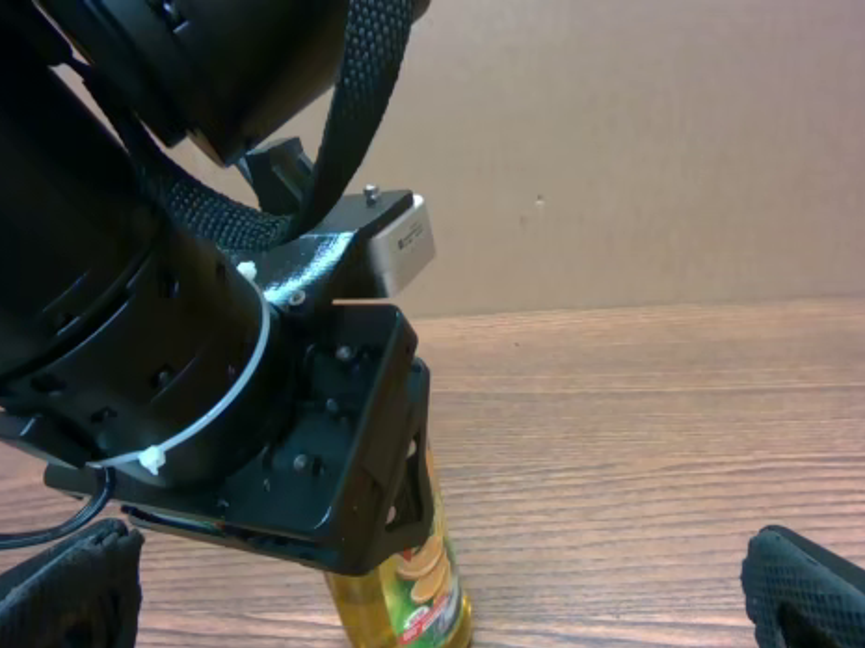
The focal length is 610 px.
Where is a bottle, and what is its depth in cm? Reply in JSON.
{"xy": [402, 606], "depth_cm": 24.1}
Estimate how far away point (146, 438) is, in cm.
13.4
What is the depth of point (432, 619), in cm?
25.4
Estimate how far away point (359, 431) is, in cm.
15.1
